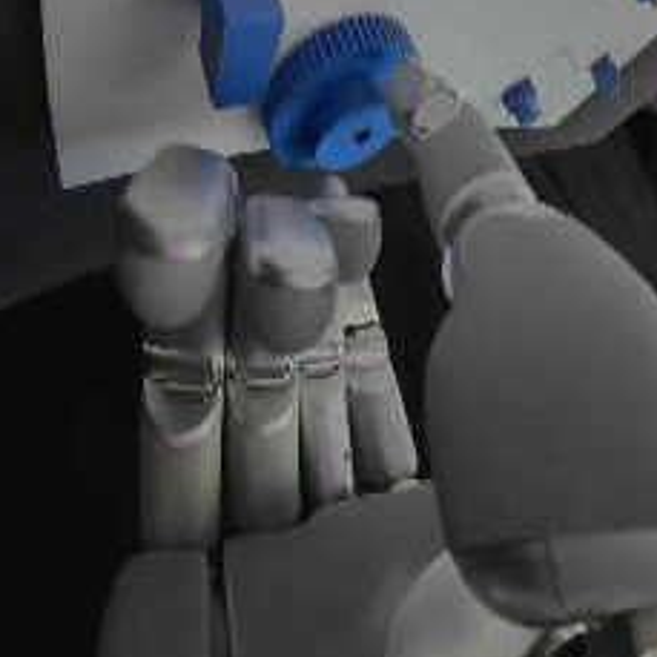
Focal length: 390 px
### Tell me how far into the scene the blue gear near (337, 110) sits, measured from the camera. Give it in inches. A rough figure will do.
4

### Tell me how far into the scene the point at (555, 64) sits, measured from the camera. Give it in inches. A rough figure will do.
7

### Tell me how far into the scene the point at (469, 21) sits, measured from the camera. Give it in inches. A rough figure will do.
5

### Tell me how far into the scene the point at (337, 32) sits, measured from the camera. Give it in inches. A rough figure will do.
4

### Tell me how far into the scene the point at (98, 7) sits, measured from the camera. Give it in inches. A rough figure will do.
3

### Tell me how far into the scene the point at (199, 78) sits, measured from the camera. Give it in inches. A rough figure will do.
4

